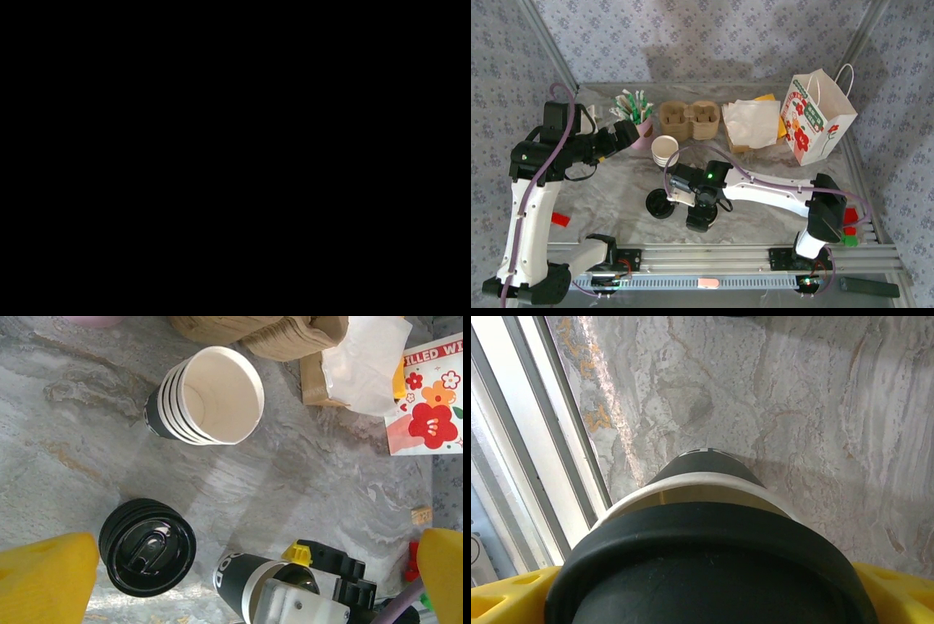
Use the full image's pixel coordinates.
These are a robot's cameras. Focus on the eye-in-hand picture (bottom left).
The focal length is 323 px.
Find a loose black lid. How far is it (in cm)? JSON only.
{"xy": [145, 548], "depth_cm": 33.7}
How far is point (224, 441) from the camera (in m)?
0.29
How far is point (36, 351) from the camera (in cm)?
34.9
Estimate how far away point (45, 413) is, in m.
0.35
